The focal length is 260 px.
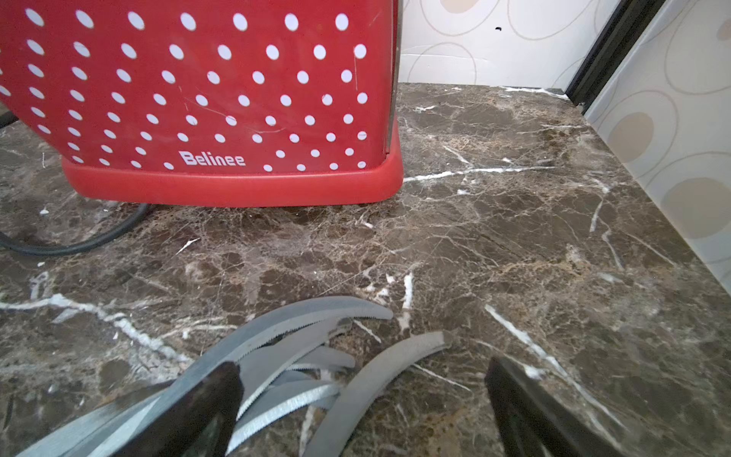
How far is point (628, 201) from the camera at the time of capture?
0.761ft

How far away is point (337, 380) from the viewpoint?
0.149 metres

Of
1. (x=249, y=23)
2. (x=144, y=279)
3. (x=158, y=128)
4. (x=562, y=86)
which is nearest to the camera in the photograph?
(x=249, y=23)

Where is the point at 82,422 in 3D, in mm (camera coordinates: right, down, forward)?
(-147, 95, 133)

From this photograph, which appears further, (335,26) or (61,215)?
(61,215)

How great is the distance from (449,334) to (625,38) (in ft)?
1.397

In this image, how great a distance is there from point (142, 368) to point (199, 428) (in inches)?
4.61

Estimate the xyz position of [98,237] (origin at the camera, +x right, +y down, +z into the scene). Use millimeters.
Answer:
(-203, 8, 195)

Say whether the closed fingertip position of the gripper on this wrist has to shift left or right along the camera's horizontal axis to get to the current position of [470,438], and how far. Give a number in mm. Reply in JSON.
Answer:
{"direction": "right", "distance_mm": 55}

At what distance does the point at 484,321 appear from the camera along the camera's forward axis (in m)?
0.169

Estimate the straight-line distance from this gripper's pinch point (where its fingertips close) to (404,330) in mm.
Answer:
76

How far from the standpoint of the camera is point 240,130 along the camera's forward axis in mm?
161

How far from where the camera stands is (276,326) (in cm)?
15.8

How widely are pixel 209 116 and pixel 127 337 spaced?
5.46 inches

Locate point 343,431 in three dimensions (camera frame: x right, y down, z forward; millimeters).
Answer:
(-11, 98, 131)

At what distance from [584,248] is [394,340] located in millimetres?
169

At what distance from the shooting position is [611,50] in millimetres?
331

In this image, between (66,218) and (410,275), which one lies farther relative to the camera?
(66,218)

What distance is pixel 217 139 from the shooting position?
167mm

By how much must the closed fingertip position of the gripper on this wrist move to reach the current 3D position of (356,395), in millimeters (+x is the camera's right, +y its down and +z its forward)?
(-5, 35, 44)

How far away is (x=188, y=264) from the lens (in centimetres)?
19.0

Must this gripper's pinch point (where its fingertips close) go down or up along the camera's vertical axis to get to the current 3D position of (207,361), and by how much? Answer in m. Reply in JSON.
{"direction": "down", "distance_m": 0.020}

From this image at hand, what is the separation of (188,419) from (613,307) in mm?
243

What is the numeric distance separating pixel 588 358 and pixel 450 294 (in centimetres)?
8.7

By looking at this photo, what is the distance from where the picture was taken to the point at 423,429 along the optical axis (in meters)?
0.136

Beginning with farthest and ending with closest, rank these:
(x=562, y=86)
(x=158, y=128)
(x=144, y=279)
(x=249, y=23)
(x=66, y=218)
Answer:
(x=562, y=86) → (x=66, y=218) → (x=144, y=279) → (x=158, y=128) → (x=249, y=23)

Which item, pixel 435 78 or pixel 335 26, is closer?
pixel 335 26
